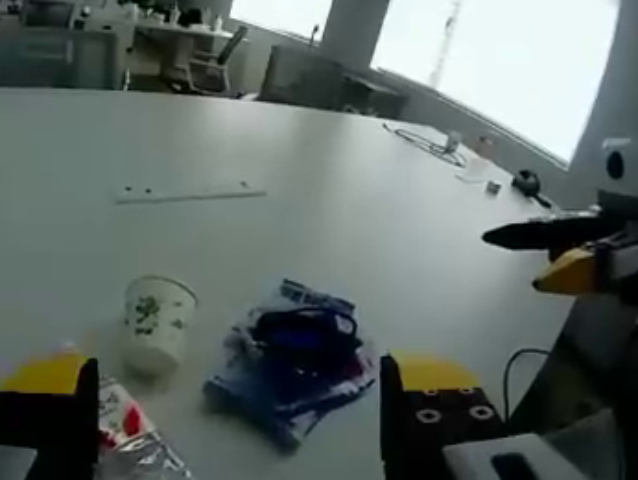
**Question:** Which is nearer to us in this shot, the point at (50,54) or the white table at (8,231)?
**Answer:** It's the white table at (8,231).

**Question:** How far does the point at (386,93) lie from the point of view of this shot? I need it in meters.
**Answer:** 2.577 m from the camera.

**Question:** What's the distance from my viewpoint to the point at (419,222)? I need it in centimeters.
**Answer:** Its depth is about 87.9 cm.

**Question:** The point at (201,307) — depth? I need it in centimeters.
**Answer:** The depth is 43.3 cm.

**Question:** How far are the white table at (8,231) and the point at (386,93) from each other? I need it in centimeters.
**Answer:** Just about 257.7 cm.

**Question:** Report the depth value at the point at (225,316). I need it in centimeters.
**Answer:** 43.6 cm from the camera.

